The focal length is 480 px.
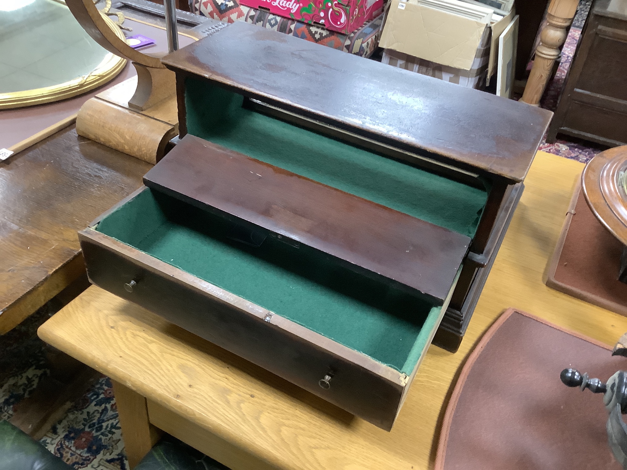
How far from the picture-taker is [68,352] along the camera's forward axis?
2.32 ft

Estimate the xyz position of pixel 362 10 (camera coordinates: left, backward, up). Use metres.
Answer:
(-0.21, -2.00, 0.94)

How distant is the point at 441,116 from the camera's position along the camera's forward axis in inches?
26.4

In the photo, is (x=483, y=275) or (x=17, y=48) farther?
(x=17, y=48)

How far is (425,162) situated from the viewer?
0.83 metres

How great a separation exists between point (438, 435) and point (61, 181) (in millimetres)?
817

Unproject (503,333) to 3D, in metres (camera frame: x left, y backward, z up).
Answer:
(-0.30, -0.76, -0.16)

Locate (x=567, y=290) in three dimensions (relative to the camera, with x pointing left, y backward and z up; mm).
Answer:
(-448, -845, -98)

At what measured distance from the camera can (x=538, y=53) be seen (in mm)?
1894

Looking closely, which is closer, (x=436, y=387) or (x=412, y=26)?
(x=436, y=387)

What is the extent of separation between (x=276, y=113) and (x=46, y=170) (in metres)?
0.48

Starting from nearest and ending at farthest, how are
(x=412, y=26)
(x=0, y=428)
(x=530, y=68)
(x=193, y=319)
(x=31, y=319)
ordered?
(x=193, y=319) → (x=0, y=428) → (x=31, y=319) → (x=412, y=26) → (x=530, y=68)

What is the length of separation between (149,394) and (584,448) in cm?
59

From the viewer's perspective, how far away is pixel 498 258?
2.99 feet

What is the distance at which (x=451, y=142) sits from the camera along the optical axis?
0.62 meters

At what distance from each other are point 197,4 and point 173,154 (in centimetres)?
180

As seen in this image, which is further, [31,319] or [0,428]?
[31,319]

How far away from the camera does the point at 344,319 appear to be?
69cm

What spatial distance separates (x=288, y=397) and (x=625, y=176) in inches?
23.6

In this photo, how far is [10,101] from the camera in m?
1.07

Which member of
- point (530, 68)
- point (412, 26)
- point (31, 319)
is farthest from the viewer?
point (530, 68)

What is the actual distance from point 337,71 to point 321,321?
1.27 feet

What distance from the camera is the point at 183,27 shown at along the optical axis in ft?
4.62
